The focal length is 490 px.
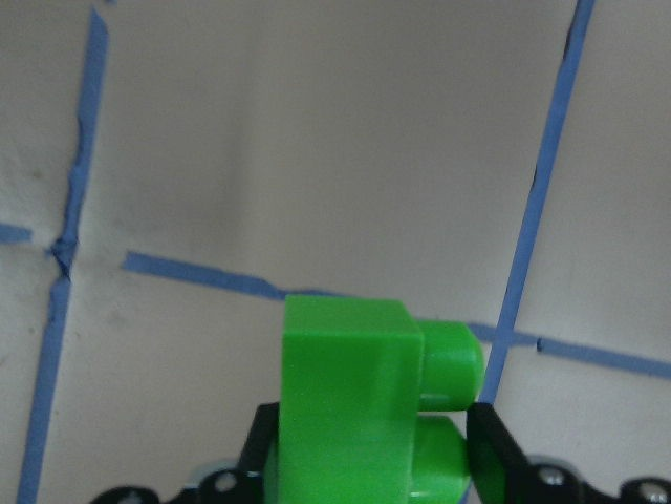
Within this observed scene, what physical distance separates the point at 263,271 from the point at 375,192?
80 millimetres

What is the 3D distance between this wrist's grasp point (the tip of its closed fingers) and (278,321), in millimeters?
135

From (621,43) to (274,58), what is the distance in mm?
211

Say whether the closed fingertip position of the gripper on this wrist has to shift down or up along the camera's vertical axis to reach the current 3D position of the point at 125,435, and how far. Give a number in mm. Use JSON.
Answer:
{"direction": "down", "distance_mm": 48}

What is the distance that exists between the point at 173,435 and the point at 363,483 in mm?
191

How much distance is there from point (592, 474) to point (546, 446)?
0.137 feet

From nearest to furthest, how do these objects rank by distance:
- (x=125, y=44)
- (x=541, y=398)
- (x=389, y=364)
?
1. (x=389, y=364)
2. (x=125, y=44)
3. (x=541, y=398)

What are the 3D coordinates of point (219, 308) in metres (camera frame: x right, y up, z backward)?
(-0.068, -0.032, -0.282)

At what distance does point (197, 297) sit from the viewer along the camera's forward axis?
28.0 centimetres

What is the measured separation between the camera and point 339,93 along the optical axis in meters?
0.28

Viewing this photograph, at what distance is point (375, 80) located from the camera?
0.28 metres

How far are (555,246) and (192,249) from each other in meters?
0.22

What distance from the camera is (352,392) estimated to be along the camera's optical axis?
0.13 m

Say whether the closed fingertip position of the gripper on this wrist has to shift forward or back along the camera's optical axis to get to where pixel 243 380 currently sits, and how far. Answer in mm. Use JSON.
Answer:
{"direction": "forward", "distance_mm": 127}

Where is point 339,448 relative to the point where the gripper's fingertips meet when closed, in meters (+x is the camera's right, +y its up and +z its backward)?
(-0.011, 0.006, 0.031)

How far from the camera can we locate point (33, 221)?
26.5 cm

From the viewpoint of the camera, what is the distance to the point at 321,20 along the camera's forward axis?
0.27 meters

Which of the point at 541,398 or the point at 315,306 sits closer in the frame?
the point at 315,306

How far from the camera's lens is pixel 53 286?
270 mm

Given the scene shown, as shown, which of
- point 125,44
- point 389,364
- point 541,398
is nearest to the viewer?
point 389,364

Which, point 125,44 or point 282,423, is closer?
point 282,423

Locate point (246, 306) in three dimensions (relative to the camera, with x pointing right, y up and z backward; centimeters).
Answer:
(-5.3, -3.1, -28.3)

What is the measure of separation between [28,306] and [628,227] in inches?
14.18

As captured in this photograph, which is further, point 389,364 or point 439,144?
point 439,144

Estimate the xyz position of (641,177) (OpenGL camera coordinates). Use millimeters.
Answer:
(191, 47, -306)

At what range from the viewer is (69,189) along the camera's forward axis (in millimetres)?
266

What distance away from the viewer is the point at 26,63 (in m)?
0.26
